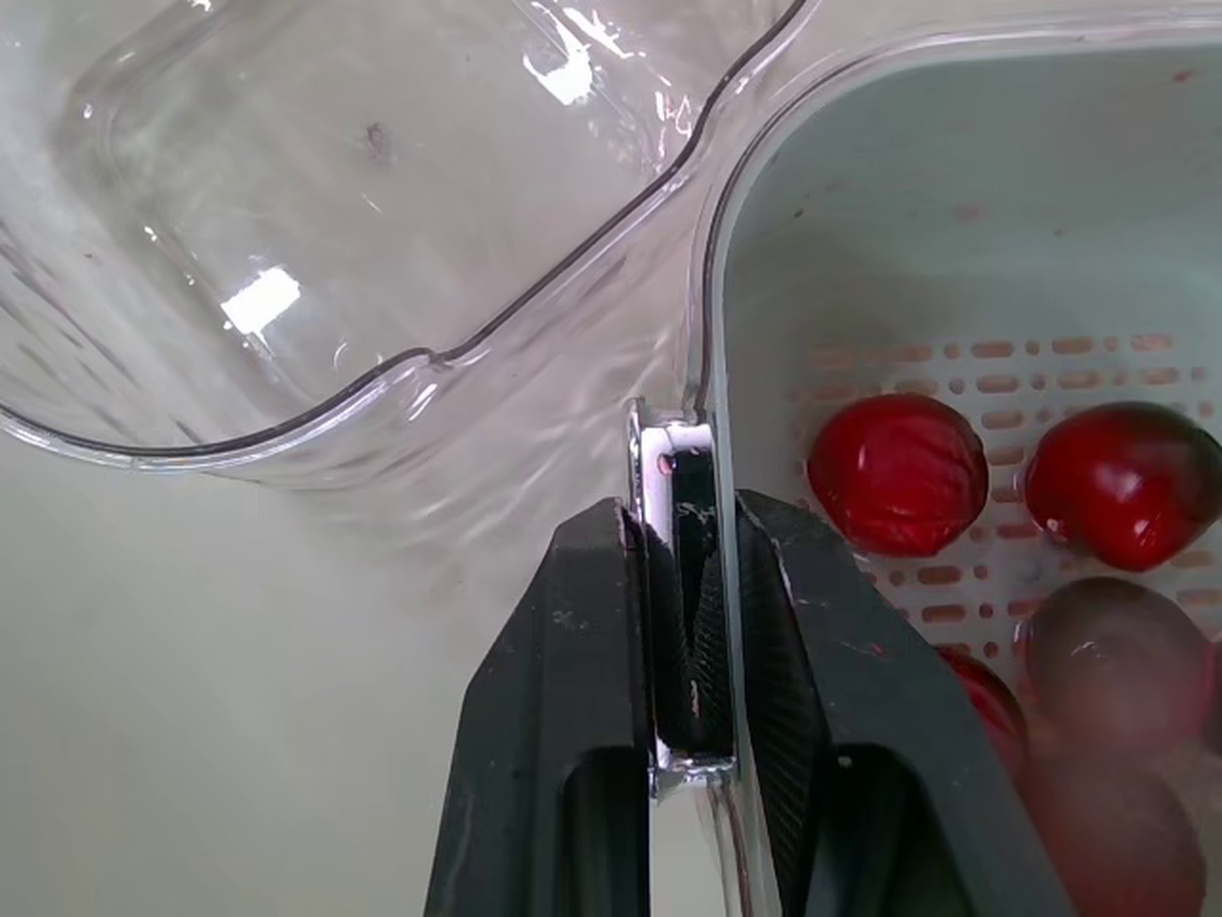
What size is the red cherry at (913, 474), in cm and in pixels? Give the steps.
Real size ≈ 3.0 cm
Edges: (808, 474), (986, 474)
Size in the image = 986 − 808 = 178 px
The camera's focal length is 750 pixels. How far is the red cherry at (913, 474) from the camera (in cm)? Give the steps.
Distance = focal length × real size / size in the image = 750 × 3.0 / 178 = 12.6 cm
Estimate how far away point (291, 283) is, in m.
0.17
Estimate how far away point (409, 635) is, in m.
0.16
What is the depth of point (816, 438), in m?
0.14
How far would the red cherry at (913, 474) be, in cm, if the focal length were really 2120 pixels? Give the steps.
Distance = focal length × real size / size in the image = 2120 × 3.0 / 178 = 35.7 cm
